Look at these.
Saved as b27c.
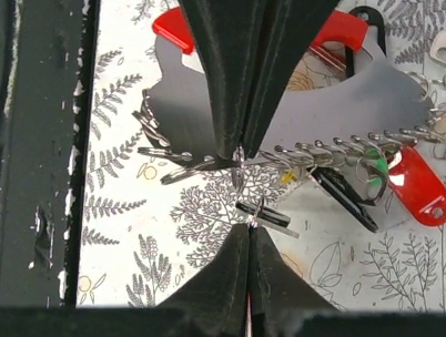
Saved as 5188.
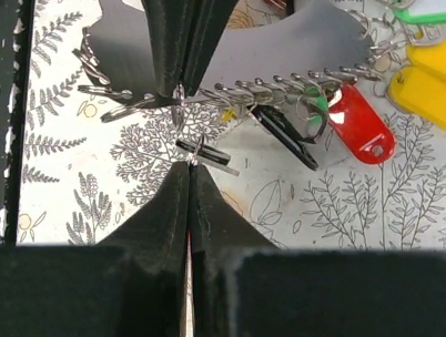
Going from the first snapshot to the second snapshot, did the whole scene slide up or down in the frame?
up
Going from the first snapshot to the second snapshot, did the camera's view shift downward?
yes
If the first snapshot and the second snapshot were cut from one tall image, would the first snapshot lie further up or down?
up
